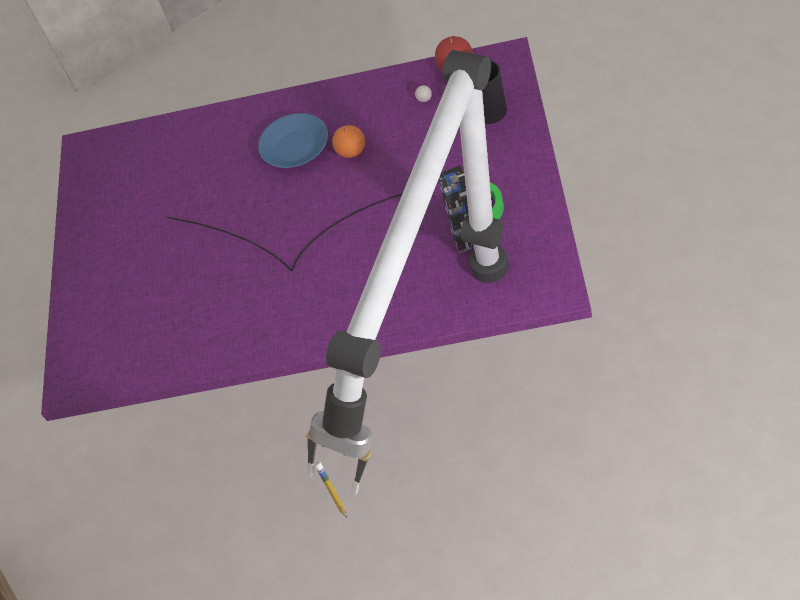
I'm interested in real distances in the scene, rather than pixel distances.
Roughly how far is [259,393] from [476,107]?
1.352 m

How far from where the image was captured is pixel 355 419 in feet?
5.717

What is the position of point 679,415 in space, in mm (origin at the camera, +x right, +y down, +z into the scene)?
(636, 263, 2849)

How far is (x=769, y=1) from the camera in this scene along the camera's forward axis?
352.1 cm

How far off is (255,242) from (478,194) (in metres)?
0.517

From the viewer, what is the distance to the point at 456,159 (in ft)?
7.902

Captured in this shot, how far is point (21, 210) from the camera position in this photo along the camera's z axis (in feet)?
11.825

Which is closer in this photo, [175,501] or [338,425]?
[338,425]

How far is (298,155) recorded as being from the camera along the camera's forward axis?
8.156 feet

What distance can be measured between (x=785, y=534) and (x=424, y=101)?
1.185m

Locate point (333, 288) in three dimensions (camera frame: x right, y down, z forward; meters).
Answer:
(-0.122, -0.021, 2.288)

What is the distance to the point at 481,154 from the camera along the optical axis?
201.3 centimetres

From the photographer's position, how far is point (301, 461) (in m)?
2.964

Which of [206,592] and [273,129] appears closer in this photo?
[273,129]

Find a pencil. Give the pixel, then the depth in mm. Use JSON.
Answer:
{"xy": [330, 488], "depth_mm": 1851}

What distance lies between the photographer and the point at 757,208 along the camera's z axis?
3.130m

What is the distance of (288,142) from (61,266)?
0.508 meters

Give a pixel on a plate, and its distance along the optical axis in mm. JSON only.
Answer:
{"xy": [293, 140], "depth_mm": 2512}

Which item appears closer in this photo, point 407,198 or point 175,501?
point 407,198
